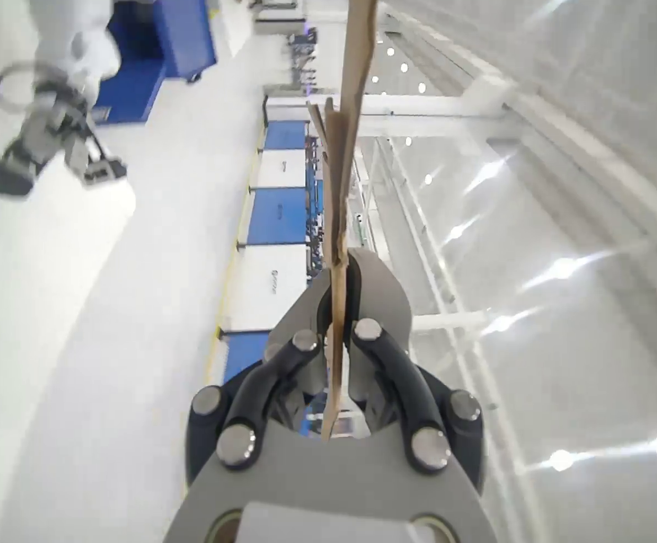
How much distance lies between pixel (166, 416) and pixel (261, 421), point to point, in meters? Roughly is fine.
roughly 2.86 m
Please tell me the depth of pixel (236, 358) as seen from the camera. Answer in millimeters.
roughly 3274 mm
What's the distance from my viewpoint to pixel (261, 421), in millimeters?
roughly 64 mm
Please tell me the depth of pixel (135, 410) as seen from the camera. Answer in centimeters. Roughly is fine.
roughly 184 cm
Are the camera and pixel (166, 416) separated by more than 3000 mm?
no
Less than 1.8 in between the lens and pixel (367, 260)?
no
